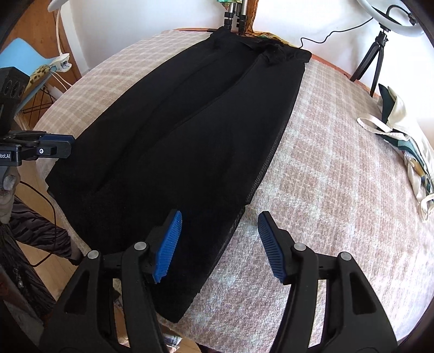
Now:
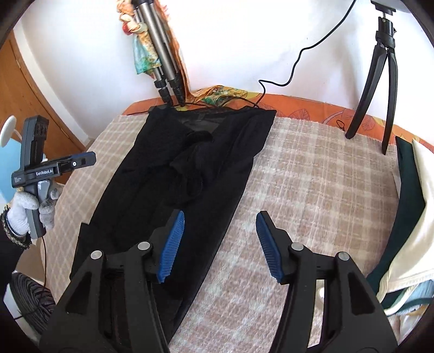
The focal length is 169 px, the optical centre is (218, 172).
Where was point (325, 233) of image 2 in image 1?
[349, 100]
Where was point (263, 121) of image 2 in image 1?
[308, 53]
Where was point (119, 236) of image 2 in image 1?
[220, 66]
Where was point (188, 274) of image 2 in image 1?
[292, 87]
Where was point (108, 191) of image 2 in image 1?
[193, 51]
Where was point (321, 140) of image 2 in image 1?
[337, 74]
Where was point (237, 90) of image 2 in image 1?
[282, 40]
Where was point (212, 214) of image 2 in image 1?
[294, 71]
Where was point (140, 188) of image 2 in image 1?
[233, 52]
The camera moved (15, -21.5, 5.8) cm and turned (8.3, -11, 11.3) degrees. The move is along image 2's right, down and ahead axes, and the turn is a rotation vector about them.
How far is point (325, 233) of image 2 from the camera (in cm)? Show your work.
In image 1: (349, 100)
Lens distortion: too large to triangulate
Depth by eye ~ 13.6 cm
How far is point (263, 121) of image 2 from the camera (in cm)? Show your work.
In image 1: (308, 53)
Lens distortion: too large to triangulate
Depth by eye ~ 22.7 cm
